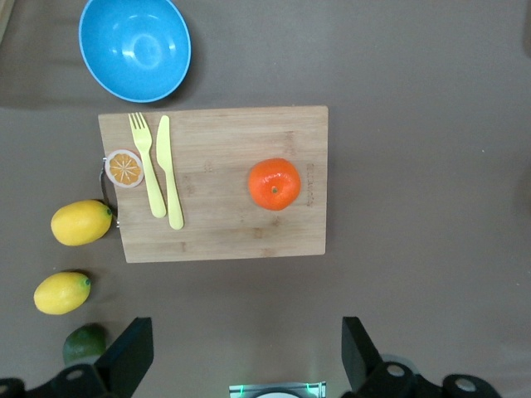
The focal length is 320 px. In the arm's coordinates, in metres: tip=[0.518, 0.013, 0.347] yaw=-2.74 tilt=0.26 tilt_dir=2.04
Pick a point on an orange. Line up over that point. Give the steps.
Orange: at (274, 183)
Going straight down, the gripper lands at: (255, 174)
Gap right in the image: about 0.025 m
Gap up in the image: about -0.011 m
Image right, in the arm's axes = (cos(yaw), sin(yaw)) = (cos(-2.74), sin(-2.74)) = (-0.920, -0.391)
Image up, in the arm's axes = (-sin(yaw), cos(yaw)) = (0.391, -0.920)
Move = gap right * image right + gap up * image up = 0.025 * (-0.920, -0.391) + (-0.011) * (0.391, -0.920) = (-0.027, 0.000) m
Goal = tip + move = (0.518, 0.013) + (-0.027, 0.000) = (0.491, 0.013) m
Distance to move = sqrt((-0.027)^2 + 0.000^2) = 0.027 m
Lined up before moving (within 0.02 m)? 0.027 >= 0.02, so no
